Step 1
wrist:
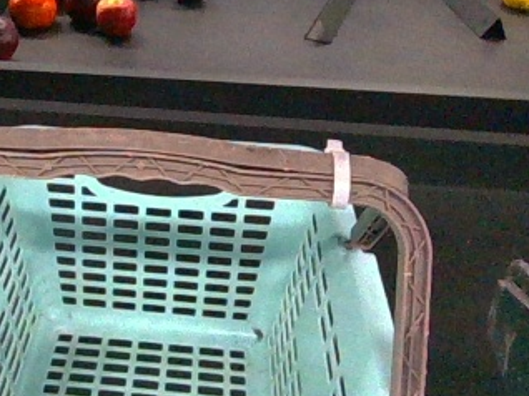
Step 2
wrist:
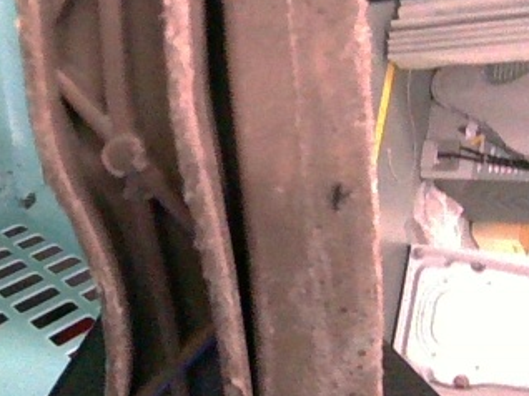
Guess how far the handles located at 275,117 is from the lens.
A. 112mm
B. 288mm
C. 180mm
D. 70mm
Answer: D. 70mm
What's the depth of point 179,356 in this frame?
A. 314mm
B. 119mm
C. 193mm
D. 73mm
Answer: D. 73mm
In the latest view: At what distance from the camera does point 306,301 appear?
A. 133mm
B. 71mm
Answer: B. 71mm
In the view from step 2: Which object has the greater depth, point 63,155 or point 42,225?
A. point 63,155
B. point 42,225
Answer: B. point 42,225
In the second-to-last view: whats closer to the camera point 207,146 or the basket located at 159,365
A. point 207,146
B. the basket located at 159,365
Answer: A. point 207,146
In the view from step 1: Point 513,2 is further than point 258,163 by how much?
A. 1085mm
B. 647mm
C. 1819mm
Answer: A. 1085mm
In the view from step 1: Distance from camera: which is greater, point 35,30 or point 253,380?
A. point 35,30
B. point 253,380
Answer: A. point 35,30
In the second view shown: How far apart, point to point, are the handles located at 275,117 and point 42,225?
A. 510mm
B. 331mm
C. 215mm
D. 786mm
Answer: B. 331mm
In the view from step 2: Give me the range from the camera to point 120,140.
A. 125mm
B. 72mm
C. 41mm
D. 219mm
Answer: B. 72mm
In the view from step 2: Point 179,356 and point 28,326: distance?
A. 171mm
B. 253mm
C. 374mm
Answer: B. 253mm
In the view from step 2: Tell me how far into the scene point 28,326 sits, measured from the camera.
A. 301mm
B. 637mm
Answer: A. 301mm
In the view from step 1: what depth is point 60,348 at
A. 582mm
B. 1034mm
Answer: A. 582mm
